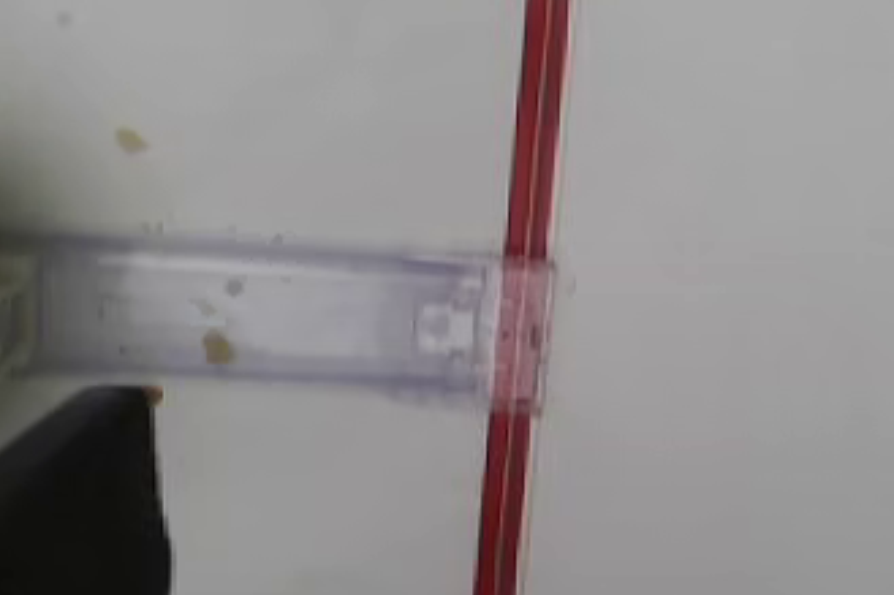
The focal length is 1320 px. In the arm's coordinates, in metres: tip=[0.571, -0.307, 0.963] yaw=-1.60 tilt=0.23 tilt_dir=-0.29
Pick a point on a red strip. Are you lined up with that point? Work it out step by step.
Red strip: at (550, 99)
Spot straight below the gripper: (527, 136)
Error right in the picture ≈ 0.006 m
Error up in the picture ≈ 0.009 m
Picture right, in the arm's axes = (cos(yaw), sin(yaw)) = (cos(-1.60), sin(-1.60)) = (-0.029, -1.000)
Picture up, in the arm's axes = (-sin(yaw), cos(yaw)) = (1.000, -0.029)
Move = error right × picture right + error up × picture up = 0.006 × (-0.029, -1.000) + 0.009 × (1.000, -0.029) = (0.009, -0.006) m
New position = tip + move = (0.571, -0.307) + (0.009, -0.006) = (0.580, -0.313) m
Length of the move = √(0.009² + (-0.006)²) = 0.011 m
Lined up (within 0.02 m)? 0.011 < 0.02, so yes
